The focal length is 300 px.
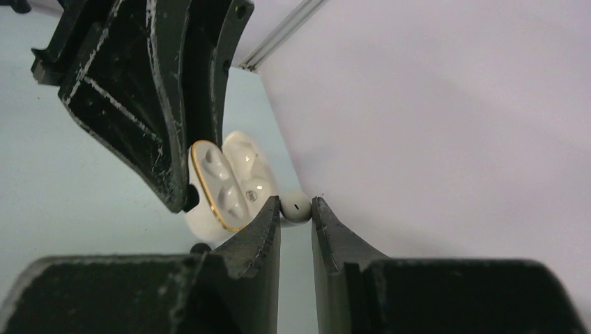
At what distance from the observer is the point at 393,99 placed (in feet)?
2.132

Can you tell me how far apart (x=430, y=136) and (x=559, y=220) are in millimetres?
253

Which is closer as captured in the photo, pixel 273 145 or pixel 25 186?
pixel 25 186

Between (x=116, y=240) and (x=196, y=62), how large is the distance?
37.1cm

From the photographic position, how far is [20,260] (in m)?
0.351

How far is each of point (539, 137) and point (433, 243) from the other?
0.271 metres

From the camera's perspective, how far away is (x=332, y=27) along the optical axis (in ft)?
2.391

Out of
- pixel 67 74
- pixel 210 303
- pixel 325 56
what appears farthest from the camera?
pixel 325 56

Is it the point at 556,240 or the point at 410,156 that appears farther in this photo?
the point at 410,156

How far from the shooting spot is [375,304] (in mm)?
37

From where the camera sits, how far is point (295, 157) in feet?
2.700

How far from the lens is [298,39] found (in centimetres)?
79.2

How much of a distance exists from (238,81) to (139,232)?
1.569 feet

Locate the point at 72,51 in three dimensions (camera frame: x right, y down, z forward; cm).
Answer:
(-11.2, -5.8, 14.7)

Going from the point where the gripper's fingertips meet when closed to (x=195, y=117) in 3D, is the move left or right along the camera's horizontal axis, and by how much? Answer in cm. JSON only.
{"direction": "left", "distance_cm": 5.8}

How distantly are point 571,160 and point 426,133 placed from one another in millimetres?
232

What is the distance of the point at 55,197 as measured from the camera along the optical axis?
39.9 cm

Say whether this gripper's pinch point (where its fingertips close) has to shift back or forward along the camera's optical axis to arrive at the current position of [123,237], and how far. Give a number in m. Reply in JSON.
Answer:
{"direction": "forward", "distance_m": 0.289}

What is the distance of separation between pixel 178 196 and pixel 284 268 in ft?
1.730

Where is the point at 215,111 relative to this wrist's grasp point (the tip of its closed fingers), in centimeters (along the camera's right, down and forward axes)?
(-4.8, -5.0, 2.4)

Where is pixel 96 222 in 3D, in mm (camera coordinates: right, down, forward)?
(-287, 77, 423)

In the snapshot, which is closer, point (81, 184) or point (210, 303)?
point (210, 303)

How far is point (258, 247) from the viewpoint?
84 millimetres

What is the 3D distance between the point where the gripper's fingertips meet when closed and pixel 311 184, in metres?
0.648

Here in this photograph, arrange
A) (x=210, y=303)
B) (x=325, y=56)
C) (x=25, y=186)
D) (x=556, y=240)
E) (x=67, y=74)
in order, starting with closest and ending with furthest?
(x=210, y=303) → (x=67, y=74) → (x=25, y=186) → (x=556, y=240) → (x=325, y=56)

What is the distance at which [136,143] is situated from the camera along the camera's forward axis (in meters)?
0.157

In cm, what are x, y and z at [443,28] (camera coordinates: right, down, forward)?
(28.6, -27.4, 58.4)
